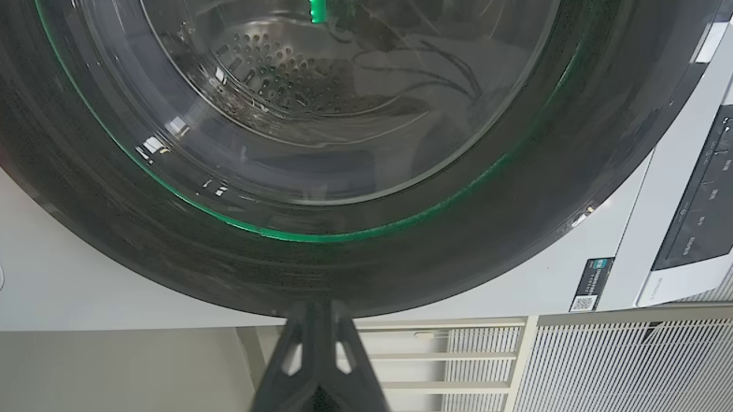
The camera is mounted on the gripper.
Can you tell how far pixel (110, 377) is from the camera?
That's 789 millimetres.
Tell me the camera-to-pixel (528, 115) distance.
Approximately 327 millimetres.
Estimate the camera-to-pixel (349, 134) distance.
About 380 millimetres.
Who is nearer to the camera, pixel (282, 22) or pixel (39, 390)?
pixel (282, 22)
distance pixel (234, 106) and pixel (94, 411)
That's roughly 679 millimetres.
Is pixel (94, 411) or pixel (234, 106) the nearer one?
Looks like pixel (234, 106).
